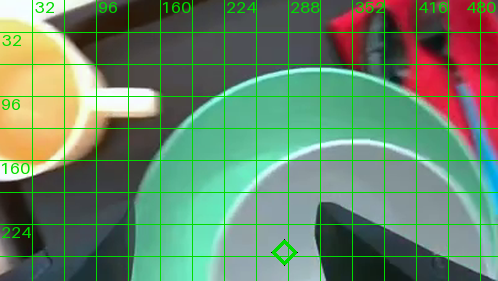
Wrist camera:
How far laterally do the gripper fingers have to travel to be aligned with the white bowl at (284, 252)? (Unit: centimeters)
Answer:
Right by 5.4 centimetres
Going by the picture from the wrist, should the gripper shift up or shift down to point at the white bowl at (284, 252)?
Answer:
Down
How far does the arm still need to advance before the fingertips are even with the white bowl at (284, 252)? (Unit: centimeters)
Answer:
15.1 centimetres
